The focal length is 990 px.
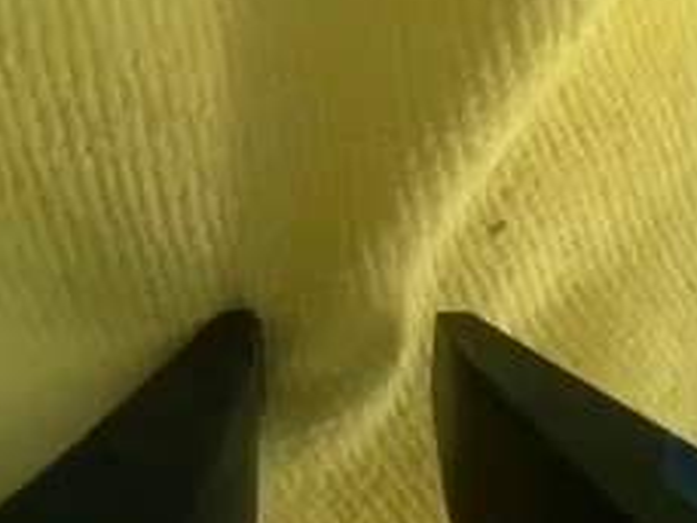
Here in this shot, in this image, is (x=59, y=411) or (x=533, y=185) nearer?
(x=59, y=411)

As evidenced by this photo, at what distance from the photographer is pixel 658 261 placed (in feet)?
0.430

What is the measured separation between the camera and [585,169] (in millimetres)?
122

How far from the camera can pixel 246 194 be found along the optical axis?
101mm

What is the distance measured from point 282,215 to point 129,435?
1.37 inches

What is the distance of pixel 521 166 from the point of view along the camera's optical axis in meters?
0.117

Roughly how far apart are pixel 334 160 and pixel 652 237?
0.048 m

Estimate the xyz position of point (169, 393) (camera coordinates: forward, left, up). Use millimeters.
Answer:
(83, 15, -11)

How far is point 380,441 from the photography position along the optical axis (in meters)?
0.115

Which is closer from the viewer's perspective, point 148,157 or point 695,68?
point 148,157

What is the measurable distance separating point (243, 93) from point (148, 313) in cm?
2.4

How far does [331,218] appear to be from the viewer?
0.341 feet

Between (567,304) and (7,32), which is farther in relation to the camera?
(567,304)

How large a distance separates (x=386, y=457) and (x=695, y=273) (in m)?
0.050

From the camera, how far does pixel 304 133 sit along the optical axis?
0.334ft

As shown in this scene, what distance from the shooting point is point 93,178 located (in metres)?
0.092

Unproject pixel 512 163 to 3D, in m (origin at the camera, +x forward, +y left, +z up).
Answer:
(0.116, -0.019, 0.011)

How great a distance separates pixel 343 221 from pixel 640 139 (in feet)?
0.141

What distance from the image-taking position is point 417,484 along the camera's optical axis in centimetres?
11.9

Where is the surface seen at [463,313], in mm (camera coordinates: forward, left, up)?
(111, -12, -6)
